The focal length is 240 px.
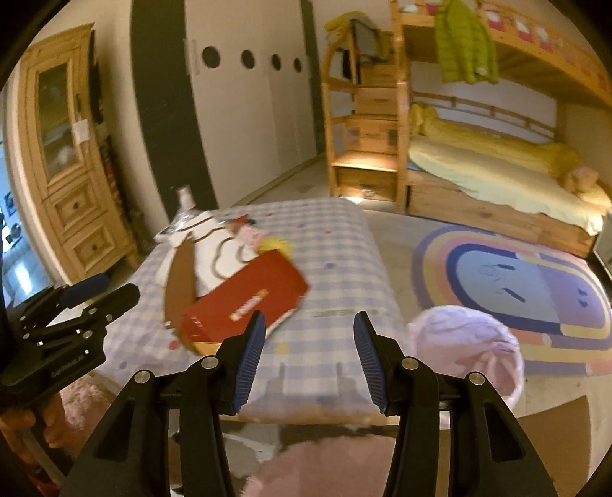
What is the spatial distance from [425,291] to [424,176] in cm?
68.1

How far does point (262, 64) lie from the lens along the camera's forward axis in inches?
52.28

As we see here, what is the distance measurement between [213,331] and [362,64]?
2.358 metres

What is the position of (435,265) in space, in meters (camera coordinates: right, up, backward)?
(0.559, -0.022, -0.937)

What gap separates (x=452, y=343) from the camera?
0.451 m

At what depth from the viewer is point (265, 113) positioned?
1565mm

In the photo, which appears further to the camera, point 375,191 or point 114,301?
point 375,191

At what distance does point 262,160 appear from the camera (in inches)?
67.39

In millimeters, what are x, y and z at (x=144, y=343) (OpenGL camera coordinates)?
(-218, -110, -242)

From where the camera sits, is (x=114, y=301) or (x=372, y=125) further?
(x=372, y=125)

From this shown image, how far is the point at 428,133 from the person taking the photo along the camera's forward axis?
161.5cm

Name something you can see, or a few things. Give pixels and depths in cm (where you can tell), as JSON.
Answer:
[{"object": "red carton", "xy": [249, 298], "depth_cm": 25.0}, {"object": "rainbow rug", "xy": [516, 283]}, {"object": "bare cloth", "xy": [337, 268], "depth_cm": 33.5}, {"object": "pale pink bag", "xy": [471, 344], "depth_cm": 42.5}]

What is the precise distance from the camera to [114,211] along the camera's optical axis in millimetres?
909

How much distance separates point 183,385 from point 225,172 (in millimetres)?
1556

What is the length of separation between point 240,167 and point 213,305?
1.505m

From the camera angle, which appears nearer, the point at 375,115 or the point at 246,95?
the point at 246,95

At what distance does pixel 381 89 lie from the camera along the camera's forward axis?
4.826 ft

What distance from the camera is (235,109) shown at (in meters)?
1.293
